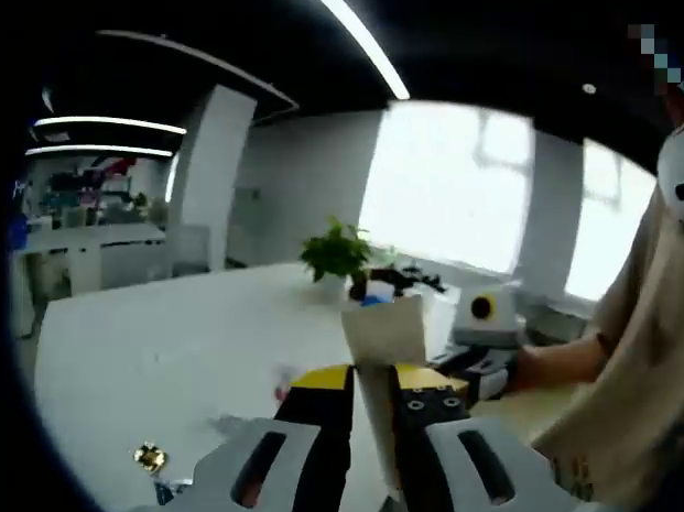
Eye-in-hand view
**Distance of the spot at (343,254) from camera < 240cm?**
yes

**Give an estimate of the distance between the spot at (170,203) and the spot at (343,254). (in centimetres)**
roughly 258cm

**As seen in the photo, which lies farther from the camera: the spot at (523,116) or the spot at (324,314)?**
the spot at (523,116)

